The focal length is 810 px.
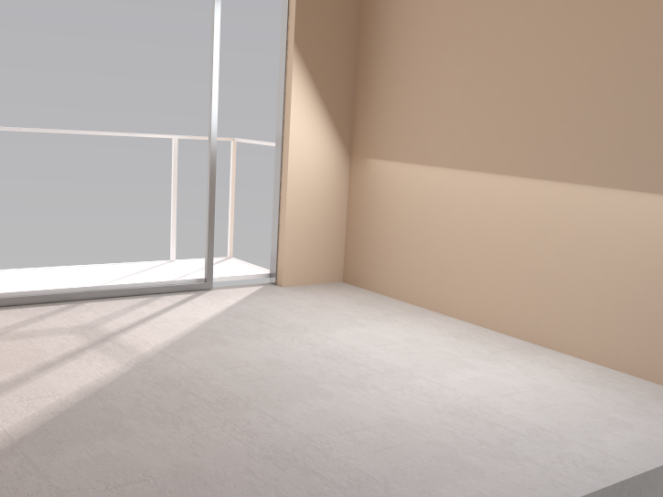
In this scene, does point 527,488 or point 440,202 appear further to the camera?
point 440,202

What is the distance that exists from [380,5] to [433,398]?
335 cm

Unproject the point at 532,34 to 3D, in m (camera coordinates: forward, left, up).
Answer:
(4.94, -1.23, 1.31)

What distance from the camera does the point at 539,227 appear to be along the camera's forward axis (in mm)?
4952

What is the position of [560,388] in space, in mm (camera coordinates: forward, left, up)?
(4149, -1195, -733)

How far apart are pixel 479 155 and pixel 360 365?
178 cm

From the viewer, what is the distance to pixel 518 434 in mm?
3484

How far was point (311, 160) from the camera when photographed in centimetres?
626

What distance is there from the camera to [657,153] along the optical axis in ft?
14.0

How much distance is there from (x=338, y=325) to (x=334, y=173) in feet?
5.30

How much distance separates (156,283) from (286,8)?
2.21 m

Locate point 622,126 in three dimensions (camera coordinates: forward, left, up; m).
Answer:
(4.45, -1.61, 0.68)

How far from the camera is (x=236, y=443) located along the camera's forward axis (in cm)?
324

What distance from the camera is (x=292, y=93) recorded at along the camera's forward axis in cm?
606

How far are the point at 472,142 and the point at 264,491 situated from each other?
321 cm

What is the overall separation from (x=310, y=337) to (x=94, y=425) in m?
1.75

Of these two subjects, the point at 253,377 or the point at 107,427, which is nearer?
the point at 107,427

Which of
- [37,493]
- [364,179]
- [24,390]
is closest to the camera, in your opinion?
[37,493]

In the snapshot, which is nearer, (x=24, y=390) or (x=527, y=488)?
(x=527, y=488)

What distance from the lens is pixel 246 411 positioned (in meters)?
3.60

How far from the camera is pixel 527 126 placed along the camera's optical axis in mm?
4999

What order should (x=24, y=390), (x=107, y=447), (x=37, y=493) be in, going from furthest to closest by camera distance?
(x=24, y=390), (x=107, y=447), (x=37, y=493)

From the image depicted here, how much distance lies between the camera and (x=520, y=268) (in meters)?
5.08
